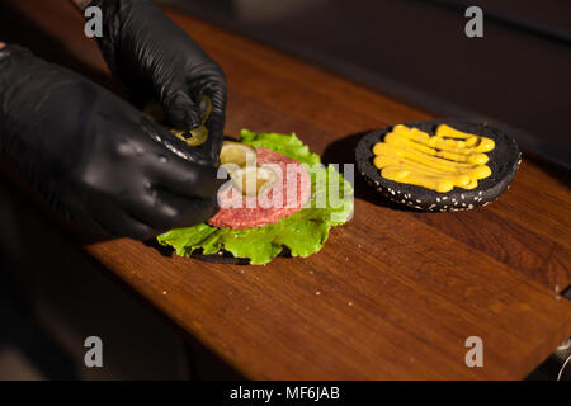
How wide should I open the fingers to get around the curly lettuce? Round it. Just about 0.15 meters.
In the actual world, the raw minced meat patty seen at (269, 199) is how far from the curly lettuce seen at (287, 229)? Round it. Around 0.03 meters.
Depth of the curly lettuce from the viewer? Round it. The camera is 0.71 meters from the curly lettuce.
